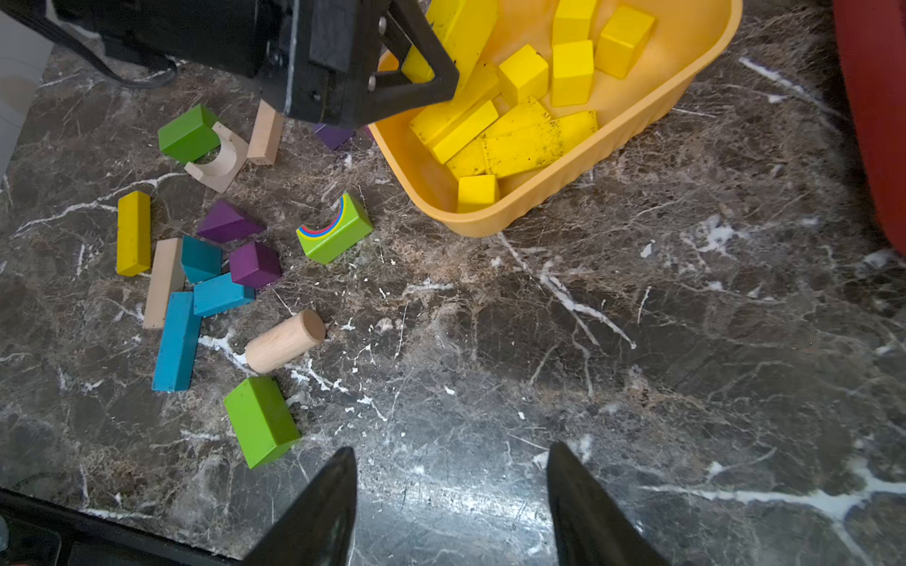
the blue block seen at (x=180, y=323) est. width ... 3.3 centimetres
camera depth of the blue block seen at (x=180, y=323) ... 31.3 centimetres
